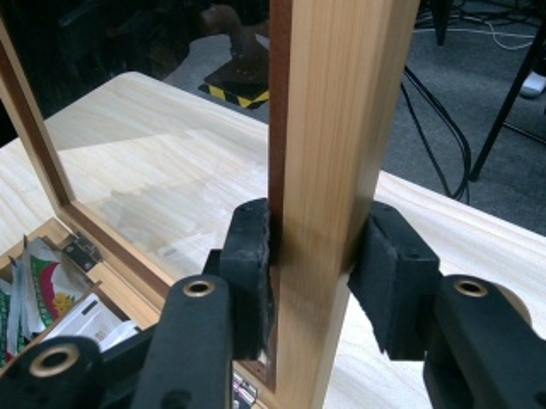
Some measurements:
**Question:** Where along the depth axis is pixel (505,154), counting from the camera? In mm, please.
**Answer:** 1167 mm.

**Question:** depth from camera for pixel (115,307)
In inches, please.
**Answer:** 9.2 in.

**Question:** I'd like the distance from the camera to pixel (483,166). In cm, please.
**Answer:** 115.3 cm.

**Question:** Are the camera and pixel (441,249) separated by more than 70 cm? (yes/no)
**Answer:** No.

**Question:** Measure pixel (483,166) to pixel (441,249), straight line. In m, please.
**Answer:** 1.021 m.

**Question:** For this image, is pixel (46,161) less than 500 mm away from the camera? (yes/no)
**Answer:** Yes.

